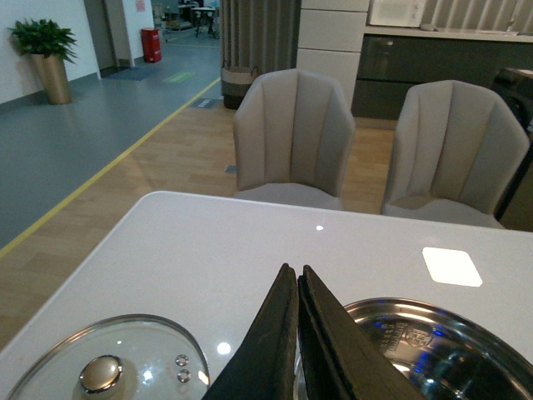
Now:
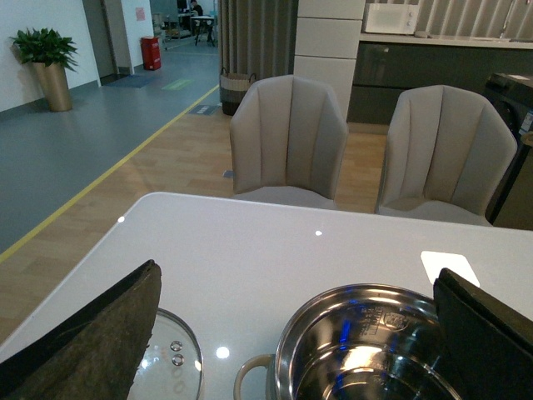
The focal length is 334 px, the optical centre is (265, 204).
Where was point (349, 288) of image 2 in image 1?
[369, 303]
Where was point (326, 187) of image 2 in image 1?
[331, 185]
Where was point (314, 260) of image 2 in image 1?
[324, 264]
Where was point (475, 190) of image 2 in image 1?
[483, 188]
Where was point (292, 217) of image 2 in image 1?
[300, 218]
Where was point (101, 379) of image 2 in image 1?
on the gripper
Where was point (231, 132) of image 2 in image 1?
[235, 128]
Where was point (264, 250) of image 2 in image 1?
[271, 253]
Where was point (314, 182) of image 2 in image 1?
[319, 179]
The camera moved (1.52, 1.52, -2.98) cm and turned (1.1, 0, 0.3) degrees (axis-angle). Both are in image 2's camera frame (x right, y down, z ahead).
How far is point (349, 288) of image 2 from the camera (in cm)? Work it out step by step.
In image 1: (369, 303)
Lens distortion: small
With the camera's turn undone = (369, 303) rotated by (-1.1, 0, -0.3) degrees = (370, 309)
Disparity in x = 370 − 349 = 21 px
Pixels from centre = 370 − 265 = 105 px
Depth = (focal length × move right − pixels from centre × move ahead) ÷ disparity = (334 × 1.52 − 105 × (-2.98)) ÷ 21 = (507.68 − (-312.9)) ÷ 21 = 820.58 ÷ 21 = 39.1 cm
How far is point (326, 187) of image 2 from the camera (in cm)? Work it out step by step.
In image 1: (331, 185)
Lens distortion: small
With the camera's turn undone = (331, 185) rotated by (-1.1, 0, -0.3) degrees = (331, 191)
Disparity in x = 331 − 326 = 5 px, too small to triangulate
Estimated depth ≈ 142.9 cm
